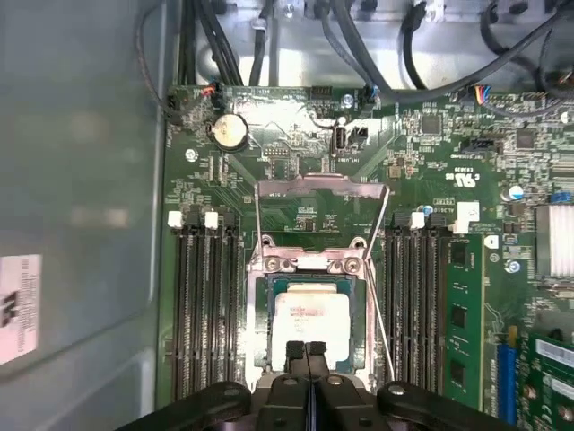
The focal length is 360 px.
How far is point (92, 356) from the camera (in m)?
0.146
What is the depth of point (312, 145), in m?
0.217
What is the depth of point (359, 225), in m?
0.214
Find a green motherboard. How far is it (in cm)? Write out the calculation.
Pixel: (463, 175)
Opposite edges: (162, 242), (537, 263)
Apparent size = sqrt((537 - 162)^2 + (263 - 242)^2) = 376 px
Real size: about 22.5 cm
Distance = focal length * real size / apparent size = 360 * 22.5 / 376 = 21.5 cm
